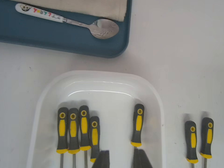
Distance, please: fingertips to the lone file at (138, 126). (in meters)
Roughly 0.174 m.
